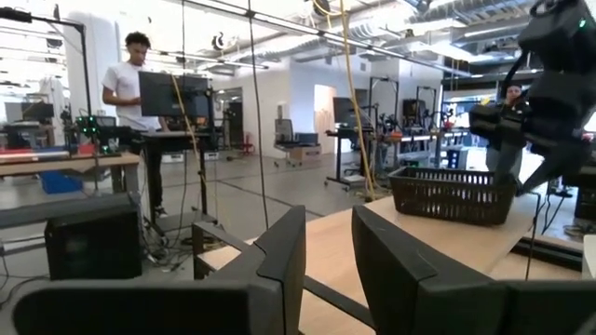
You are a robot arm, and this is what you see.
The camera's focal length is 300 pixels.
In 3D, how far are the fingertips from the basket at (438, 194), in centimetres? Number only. 34
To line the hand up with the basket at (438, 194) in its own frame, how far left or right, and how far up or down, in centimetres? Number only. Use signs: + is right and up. [17, -11]
